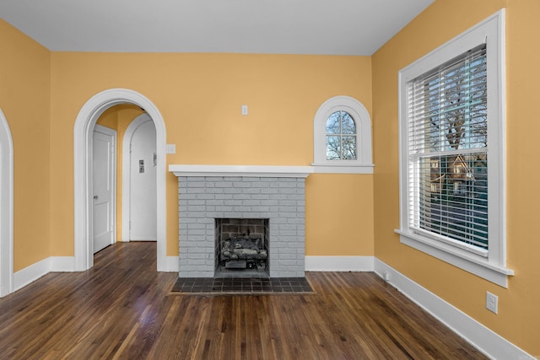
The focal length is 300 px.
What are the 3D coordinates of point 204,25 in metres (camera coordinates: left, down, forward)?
(0.65, -1.54, 2.94)

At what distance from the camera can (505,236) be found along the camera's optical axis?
187cm

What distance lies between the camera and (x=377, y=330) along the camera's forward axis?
7.47ft

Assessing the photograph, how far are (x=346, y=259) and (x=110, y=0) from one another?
11.8ft

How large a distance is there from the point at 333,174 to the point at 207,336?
230cm

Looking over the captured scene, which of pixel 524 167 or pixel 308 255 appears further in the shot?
pixel 308 255

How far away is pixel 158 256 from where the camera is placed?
11.8 feet

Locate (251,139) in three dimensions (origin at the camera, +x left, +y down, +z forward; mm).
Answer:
(233, -498, 3631)

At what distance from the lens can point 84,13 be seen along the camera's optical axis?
274 centimetres

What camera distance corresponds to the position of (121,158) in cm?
498

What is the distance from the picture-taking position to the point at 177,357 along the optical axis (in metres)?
1.95

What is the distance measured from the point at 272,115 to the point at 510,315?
2.85 meters

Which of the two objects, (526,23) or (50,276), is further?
(50,276)

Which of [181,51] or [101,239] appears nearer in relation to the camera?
[181,51]

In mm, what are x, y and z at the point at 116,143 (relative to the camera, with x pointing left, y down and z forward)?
(2557, -606, 4930)

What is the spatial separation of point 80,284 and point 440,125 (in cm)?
388

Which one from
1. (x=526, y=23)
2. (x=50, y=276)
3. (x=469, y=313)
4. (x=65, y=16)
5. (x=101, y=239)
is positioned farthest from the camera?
(x=101, y=239)

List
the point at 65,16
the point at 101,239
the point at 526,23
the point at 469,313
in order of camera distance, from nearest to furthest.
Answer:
the point at 526,23, the point at 469,313, the point at 65,16, the point at 101,239

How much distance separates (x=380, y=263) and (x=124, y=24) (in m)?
3.76

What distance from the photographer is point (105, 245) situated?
4.67m

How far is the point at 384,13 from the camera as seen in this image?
2.75 m

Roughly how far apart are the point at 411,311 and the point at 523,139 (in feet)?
5.41

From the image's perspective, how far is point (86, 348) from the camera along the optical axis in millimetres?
2047
